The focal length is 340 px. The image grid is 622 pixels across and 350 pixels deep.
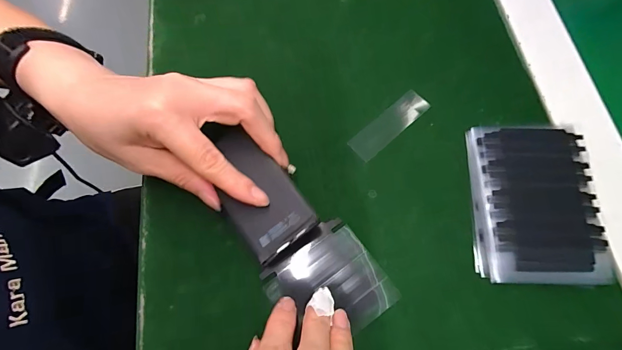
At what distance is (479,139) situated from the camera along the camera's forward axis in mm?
237

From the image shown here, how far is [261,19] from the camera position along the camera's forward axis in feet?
0.966

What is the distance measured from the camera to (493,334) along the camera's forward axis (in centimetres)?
20.3

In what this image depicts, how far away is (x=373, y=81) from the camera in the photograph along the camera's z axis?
0.893ft

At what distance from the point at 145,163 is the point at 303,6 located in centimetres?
18.9

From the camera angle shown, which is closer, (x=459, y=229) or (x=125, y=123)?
(x=125, y=123)

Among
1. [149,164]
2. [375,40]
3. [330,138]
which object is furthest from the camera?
[375,40]

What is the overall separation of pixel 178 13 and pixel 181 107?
0.153 m

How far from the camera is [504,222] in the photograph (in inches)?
8.45

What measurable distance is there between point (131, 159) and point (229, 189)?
6.6 centimetres

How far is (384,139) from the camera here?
0.823 feet

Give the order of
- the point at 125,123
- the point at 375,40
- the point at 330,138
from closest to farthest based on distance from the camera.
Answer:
the point at 125,123 → the point at 330,138 → the point at 375,40

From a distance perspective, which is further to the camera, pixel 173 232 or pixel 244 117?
pixel 173 232

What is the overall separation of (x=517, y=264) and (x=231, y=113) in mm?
197

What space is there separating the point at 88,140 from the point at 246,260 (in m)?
0.124

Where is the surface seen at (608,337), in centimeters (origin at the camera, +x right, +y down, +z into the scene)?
(17.4, 9.5, 19.8)

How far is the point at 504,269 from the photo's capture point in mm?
207

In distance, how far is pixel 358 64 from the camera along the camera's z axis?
0.279m

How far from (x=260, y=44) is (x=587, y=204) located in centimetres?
26.3

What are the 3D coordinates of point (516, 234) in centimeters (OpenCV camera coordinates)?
(12.8, 3.7, 21.1)

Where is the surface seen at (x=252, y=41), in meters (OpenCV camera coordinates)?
(-0.049, -0.112, 0.286)

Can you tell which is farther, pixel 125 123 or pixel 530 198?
pixel 530 198

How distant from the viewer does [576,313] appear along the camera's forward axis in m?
0.203
